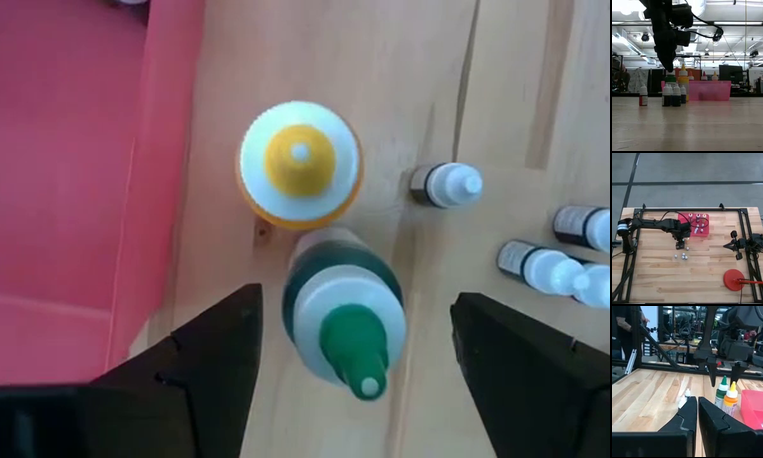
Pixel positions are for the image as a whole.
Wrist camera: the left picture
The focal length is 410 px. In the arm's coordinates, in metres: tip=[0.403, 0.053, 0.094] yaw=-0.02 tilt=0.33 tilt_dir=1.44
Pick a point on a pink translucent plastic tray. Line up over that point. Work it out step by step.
Pink translucent plastic tray: at (29, 166)
Spot straight below the gripper: (362, 304)
Offset right in the image ~ -0.136 m
Offset up in the image ~ 0.048 m
Image right, in the arm's axes = (cos(yaw), sin(yaw)) = (cos(-0.02), sin(-0.02)) = (1.000, -0.020)
Image up, in the arm's axes = (-sin(yaw), cos(yaw)) = (0.020, 1.000)
Move = offset right * image right + offset up * image up = -0.136 * (1.000, -0.020) + 0.048 * (0.020, 1.000) = (-0.135, 0.051) m
Target = tip + move = (0.403, 0.053) + (-0.135, 0.051) = (0.268, 0.104) m
Length of the move = sqrt((-0.135)**2 + 0.051**2) = 0.144 m
Already lined up (within 0.02 m)? 0.144 >= 0.02, so no
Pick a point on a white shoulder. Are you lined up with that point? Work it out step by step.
White shoulder: at (312, 299)
Spot straight below the gripper: (362, 304)
Offset right in the image ~ -0.013 m
Offset up in the image ~ 0.005 m
Image right, in the arm's axes = (cos(yaw), sin(yaw)) = (cos(-0.02), sin(-0.02)) = (1.000, -0.020)
Image up, in the arm's axes = (-sin(yaw), cos(yaw)) = (0.020, 1.000)
Move = offset right * image right + offset up * image up = -0.013 * (1.000, -0.020) + 0.005 * (0.020, 1.000) = (-0.013, 0.005) m
Target = tip + move = (0.403, 0.053) + (-0.013, 0.005) = (0.390, 0.058) m
Length of the move = sqrt((-0.013)**2 + 0.005**2) = 0.014 m
Lined up (within 0.02 m)? 0.014 < 0.02, so yes
